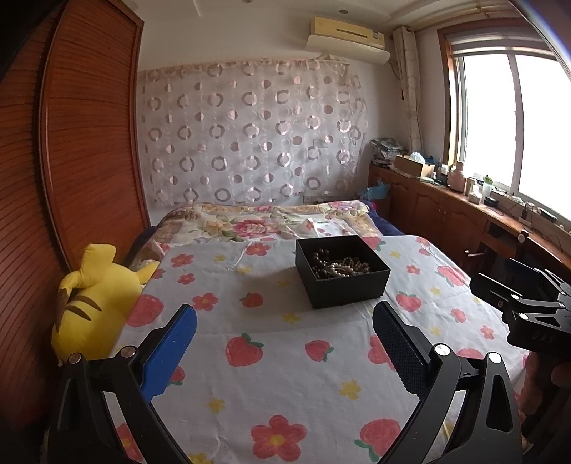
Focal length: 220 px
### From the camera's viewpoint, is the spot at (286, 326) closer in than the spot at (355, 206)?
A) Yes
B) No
A

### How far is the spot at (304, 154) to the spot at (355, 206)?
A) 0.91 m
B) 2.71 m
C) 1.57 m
A

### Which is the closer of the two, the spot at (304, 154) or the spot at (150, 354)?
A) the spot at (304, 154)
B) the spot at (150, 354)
B

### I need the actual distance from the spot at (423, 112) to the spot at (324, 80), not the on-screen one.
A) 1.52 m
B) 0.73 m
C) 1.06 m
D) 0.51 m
C

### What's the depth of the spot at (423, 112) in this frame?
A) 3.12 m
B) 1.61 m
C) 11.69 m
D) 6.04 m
B

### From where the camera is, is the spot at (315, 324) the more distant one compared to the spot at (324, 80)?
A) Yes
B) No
B

